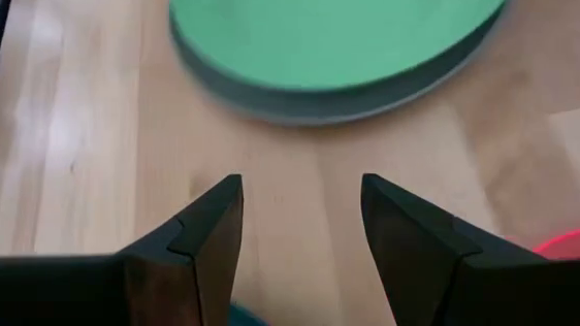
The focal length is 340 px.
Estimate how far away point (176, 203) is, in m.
0.244
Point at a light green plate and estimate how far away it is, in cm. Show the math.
Location: (303, 22)
Edges: (178, 22), (481, 22)
Apparent size = 481 - 178 = 303 px
Actual size ≈ 20.8 cm
Distance from the camera = focal length × actual size / apparent size = 340 × 20.8 / 303 = 23.3 cm
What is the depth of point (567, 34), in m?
0.207
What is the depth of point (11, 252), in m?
0.272
